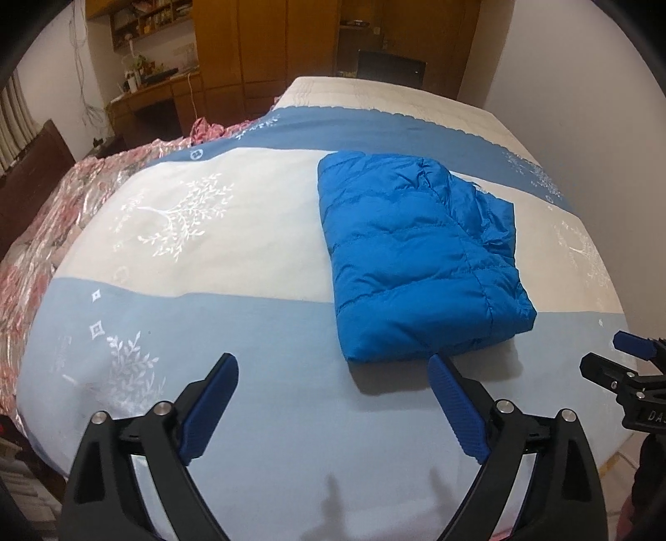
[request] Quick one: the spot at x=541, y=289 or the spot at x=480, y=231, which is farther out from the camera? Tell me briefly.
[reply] The spot at x=541, y=289, I'd say.
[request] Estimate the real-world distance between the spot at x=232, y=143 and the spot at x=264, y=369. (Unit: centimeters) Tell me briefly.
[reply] Somewhere around 48.6 cm.
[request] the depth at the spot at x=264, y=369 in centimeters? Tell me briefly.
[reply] Around 24.9 cm.
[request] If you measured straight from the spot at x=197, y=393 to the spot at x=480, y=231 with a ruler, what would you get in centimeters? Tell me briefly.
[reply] It comes to 29.3 cm.
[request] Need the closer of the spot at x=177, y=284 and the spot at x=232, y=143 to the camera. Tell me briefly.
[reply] The spot at x=177, y=284 is closer.
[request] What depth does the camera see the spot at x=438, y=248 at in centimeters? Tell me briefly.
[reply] I'd estimate 23.0 cm.
